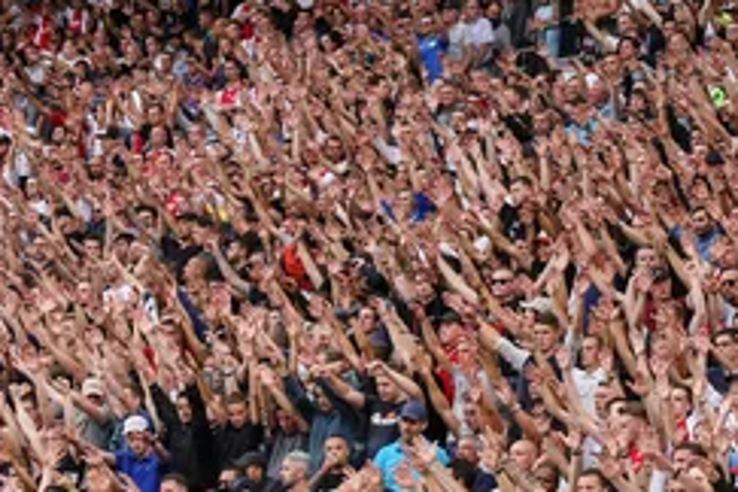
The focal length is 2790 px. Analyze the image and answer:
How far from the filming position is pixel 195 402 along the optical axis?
60.5 feet

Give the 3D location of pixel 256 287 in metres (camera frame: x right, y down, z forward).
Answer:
(-0.81, 0.30, 20.31)

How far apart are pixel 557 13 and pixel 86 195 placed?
4223mm

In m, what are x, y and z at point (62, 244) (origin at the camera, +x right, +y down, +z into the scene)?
(-2.44, -0.01, 22.30)

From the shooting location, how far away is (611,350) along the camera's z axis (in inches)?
659

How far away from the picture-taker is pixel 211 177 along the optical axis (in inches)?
870

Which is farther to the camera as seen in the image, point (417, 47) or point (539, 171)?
point (417, 47)

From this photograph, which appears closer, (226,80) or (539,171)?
(539,171)

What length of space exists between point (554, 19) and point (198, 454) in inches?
257

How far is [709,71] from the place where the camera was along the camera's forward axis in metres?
20.3

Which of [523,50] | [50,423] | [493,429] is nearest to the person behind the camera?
[493,429]

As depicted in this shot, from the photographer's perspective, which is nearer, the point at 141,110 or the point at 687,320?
the point at 687,320

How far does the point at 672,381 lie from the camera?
52.1ft

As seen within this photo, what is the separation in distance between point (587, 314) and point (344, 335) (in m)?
1.58

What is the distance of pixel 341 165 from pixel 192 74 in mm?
4004

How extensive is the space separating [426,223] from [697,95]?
2.11 m

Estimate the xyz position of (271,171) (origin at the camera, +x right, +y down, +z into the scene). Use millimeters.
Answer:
(-764, -585, 22013)

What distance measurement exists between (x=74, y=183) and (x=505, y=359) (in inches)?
284

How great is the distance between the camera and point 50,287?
21.2m

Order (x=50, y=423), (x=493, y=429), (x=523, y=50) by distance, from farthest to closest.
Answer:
(x=523, y=50) > (x=50, y=423) > (x=493, y=429)

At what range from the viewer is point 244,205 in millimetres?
21612

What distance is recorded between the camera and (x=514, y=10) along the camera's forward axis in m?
23.6

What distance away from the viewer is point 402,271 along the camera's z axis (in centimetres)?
1911
